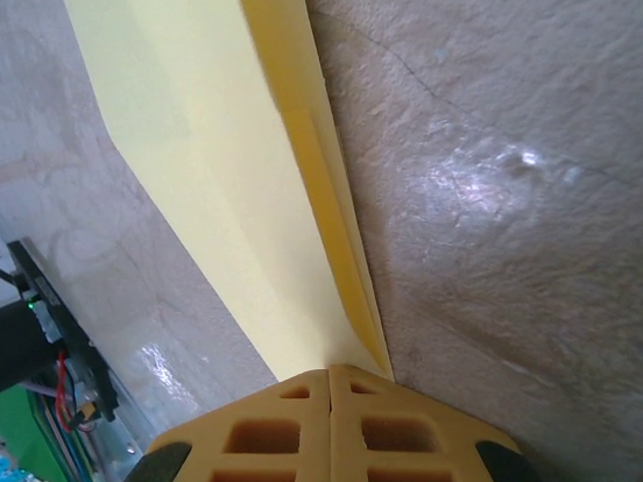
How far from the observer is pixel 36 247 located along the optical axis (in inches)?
14.24

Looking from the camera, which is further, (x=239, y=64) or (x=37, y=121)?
(x=37, y=121)

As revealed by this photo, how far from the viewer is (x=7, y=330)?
1.181ft

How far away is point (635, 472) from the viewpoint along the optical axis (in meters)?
0.053

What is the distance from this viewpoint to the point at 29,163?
0.252 metres

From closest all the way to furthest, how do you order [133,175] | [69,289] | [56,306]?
[133,175] < [69,289] < [56,306]

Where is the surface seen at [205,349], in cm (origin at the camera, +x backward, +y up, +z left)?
(-15.1, -3.5, 3.8)

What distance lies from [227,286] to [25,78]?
144 millimetres

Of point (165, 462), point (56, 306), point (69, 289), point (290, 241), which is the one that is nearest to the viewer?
point (165, 462)

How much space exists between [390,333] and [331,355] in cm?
1.8

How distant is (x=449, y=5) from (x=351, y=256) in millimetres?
39

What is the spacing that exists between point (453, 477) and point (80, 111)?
0.498 feet

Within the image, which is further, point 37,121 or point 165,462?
point 37,121

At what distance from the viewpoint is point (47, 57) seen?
0.510 feet

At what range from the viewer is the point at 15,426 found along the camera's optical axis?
62.2cm

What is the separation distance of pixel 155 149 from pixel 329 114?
0.066 m

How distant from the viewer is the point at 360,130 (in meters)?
0.063

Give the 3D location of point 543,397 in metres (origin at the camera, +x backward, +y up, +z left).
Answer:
(-0.058, -0.020, -0.028)

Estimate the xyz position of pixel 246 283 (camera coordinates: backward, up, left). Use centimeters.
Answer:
(-10.6, -1.0, 1.7)

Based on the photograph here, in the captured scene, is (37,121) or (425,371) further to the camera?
(37,121)

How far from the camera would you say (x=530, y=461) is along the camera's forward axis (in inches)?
2.54

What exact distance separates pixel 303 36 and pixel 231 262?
6.0 centimetres

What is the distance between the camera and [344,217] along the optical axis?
71 mm
